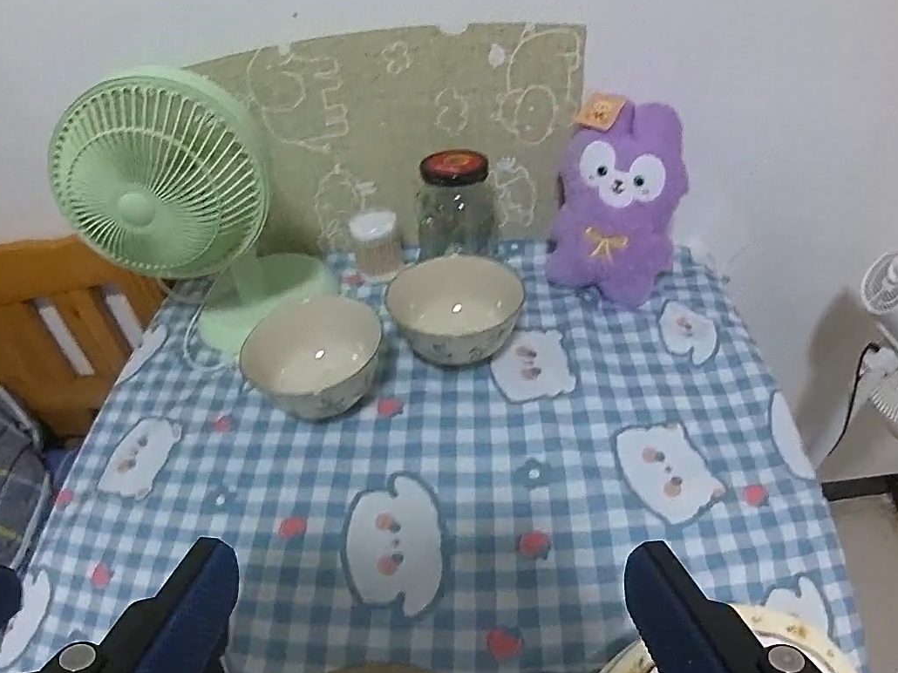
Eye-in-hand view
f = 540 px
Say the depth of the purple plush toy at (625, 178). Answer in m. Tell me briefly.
It's roughly 0.491 m from the lens.

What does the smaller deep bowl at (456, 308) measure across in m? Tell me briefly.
Maybe 0.122 m.

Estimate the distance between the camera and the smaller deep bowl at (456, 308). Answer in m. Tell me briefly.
I'd estimate 0.528 m.

